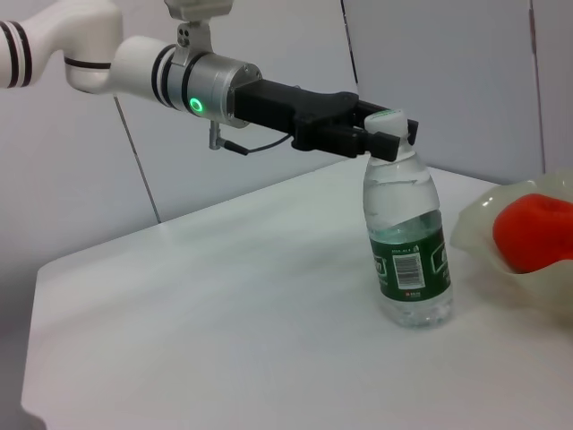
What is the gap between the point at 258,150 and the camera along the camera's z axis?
954 mm

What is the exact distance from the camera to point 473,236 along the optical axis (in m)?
0.51

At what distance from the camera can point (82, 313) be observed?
2.135 ft

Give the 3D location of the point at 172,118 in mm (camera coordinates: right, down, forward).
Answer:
(-197, -160, 893)

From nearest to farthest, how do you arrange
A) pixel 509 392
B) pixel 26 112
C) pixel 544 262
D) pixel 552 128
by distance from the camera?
pixel 509 392 → pixel 544 262 → pixel 552 128 → pixel 26 112

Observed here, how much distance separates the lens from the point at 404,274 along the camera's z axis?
0.45 m

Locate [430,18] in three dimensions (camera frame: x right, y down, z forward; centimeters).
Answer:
(18.6, -26.7, 73.9)

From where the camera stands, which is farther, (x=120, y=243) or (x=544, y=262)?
(x=120, y=243)

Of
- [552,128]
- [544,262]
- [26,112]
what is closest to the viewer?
[544,262]

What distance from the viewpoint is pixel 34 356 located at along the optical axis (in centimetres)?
57.9

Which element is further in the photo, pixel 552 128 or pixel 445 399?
pixel 552 128

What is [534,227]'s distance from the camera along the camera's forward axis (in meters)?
0.46

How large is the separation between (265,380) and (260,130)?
0.58 meters

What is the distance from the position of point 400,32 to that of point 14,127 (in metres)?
0.59

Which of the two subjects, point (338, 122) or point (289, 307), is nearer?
point (338, 122)

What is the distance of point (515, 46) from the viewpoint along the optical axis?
619 mm

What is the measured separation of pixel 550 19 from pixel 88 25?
0.45 m

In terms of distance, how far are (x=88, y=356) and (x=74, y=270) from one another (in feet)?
0.91

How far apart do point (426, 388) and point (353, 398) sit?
53mm

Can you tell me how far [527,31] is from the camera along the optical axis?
596 mm

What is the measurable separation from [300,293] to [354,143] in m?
0.21

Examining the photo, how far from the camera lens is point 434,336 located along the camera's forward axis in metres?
0.45

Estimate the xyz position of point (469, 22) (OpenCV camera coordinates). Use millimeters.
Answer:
(218, -238, 674)
